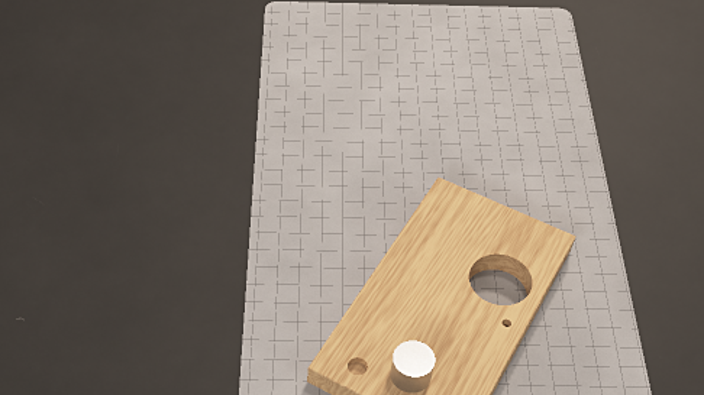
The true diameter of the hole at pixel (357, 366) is 1.0 centimeters.
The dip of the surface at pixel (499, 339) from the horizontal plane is 0 deg.
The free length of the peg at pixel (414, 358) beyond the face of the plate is 1.6 centimeters.
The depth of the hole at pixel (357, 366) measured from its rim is 0.4 centimeters.
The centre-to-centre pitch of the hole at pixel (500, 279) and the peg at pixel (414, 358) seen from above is 8.0 centimeters.
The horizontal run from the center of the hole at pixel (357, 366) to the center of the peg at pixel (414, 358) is 2.7 centimeters.
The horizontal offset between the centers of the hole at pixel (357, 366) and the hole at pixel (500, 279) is 9.6 centimeters.
